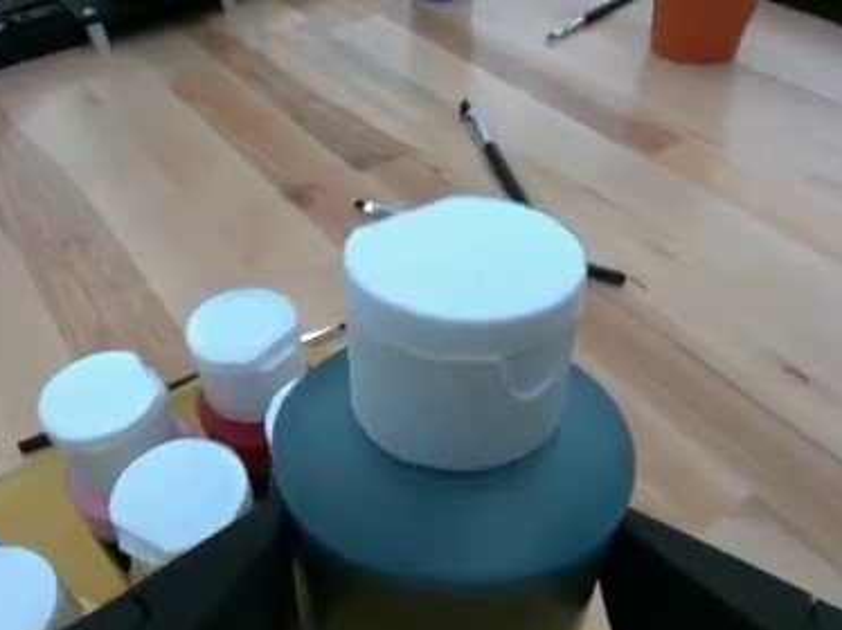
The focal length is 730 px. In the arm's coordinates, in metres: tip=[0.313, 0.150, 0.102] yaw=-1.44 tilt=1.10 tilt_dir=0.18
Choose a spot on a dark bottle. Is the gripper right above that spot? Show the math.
Dark bottle: pixel (446, 518)
Going straight down, the gripper lands at: (452, 532)
Error right in the image ≈ -0.001 m
Error up in the image ≈ -0.011 m
Image right, in the arm's axes = (cos(yaw), sin(yaw)) = (cos(-1.44), sin(-1.44)) = (0.130, -0.991)
Image up, in the arm's axes = (-sin(yaw), cos(yaw)) = (0.991, 0.130)
Move = error right · image right + error up · image up = -0.001 · (0.130, -0.991) + (-0.011) · (0.991, 0.130) = (-0.011, 0.000) m
Target = tip + move = (0.313, 0.150) + (-0.011, 0.000) = (0.302, 0.150) m
Length of the move = √((-0.011)² + 0.000²) = 0.011 m
Lined up (within 0.02 m)? 0.011 < 0.02, so yes
